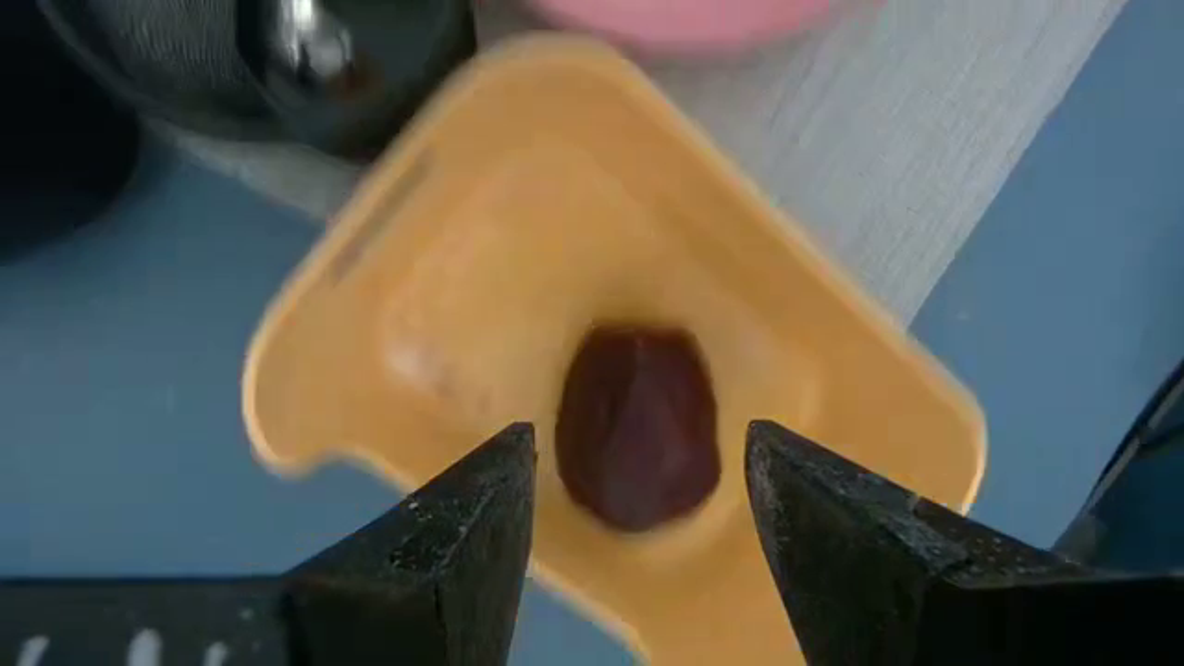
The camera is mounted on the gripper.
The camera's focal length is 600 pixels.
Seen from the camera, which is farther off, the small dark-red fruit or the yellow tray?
The small dark-red fruit.
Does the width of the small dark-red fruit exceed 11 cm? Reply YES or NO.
NO.
